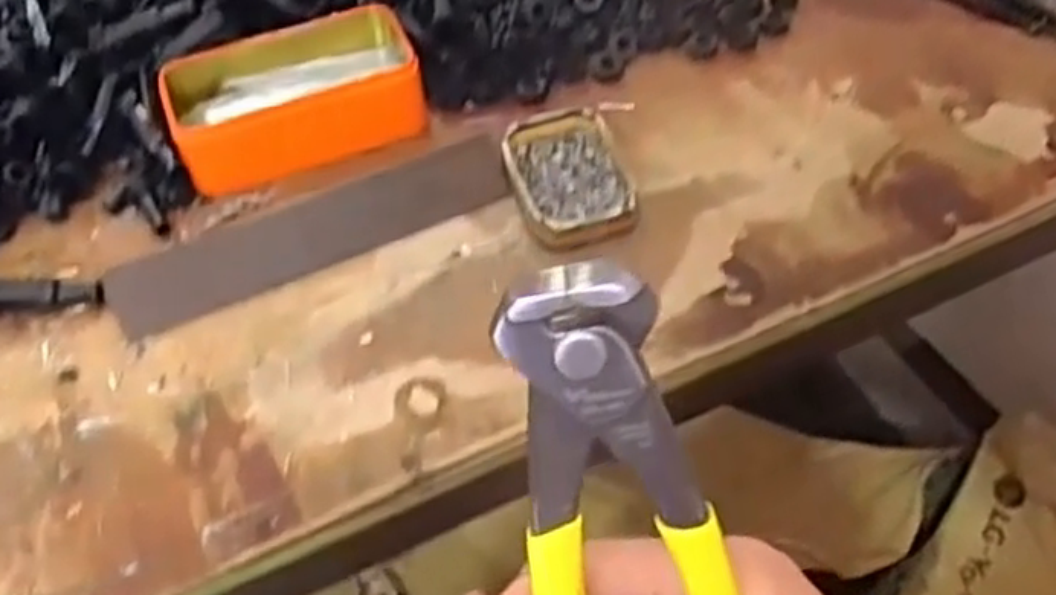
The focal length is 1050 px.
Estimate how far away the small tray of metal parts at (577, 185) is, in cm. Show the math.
Endpoints: (569, 107), (569, 249)
Real size ~ 7.8 cm
Size in the image = 249 - 107 = 142 px
Distance = focal length * real size / size in the image = 1050 * 7.8 / 142 = 57.7 cm
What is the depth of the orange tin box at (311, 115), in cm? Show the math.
Endpoints: (170, 136), (419, 63)
Real size ~ 15.6 cm
Size in the image = sqrt((419 - 170)**2 + (136 - 63)**2) = 259 px
Distance = focal length * real size / size in the image = 1050 * 15.6 / 259 = 63.2 cm
